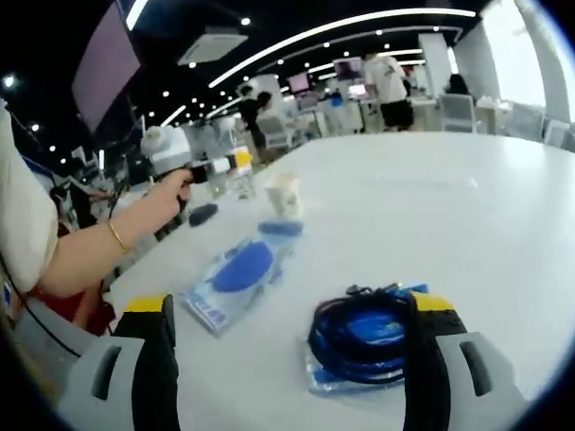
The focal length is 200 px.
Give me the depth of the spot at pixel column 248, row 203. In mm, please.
544 mm.
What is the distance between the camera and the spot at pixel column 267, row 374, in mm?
154 mm.
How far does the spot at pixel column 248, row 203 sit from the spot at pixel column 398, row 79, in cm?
250.6 cm.
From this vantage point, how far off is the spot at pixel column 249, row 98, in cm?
303.0 cm.
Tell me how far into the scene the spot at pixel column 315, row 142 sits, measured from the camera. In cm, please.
105.0 cm.
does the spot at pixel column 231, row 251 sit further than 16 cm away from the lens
Yes.
